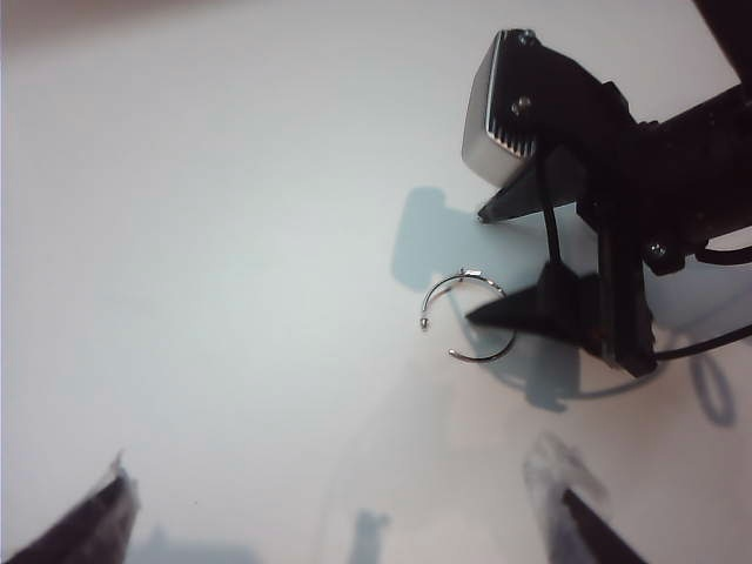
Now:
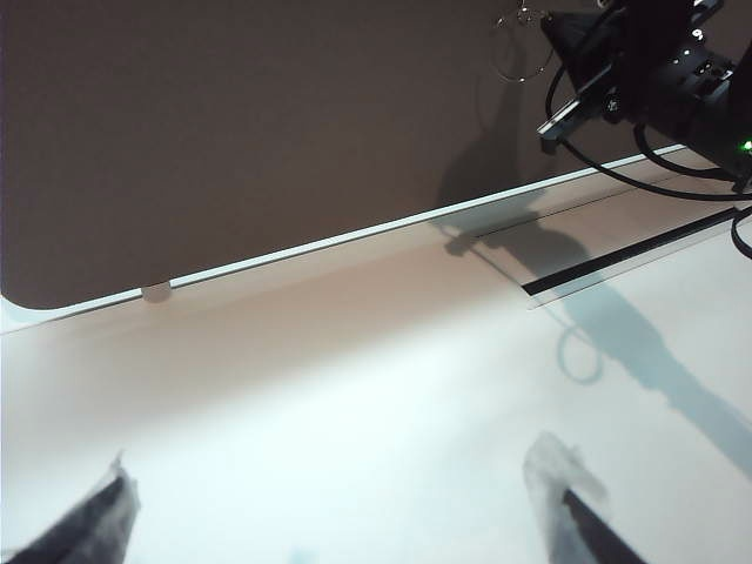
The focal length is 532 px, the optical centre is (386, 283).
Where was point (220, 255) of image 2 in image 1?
out of view
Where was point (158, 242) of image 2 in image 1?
out of view
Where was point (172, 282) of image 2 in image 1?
out of view
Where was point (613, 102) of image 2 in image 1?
moved
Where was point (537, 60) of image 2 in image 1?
out of view
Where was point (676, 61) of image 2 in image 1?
moved
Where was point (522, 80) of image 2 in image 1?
out of view
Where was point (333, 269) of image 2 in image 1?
out of view
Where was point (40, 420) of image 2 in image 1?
out of view
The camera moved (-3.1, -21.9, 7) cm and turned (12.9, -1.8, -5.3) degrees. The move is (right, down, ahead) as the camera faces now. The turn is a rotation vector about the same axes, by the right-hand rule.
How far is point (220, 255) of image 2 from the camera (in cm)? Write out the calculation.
In image 1: out of view, so can't triangulate
Estimated depth ≈ 45.6 cm
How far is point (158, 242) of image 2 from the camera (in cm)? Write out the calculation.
In image 1: out of view, so can't triangulate
Estimated depth ≈ 41.3 cm
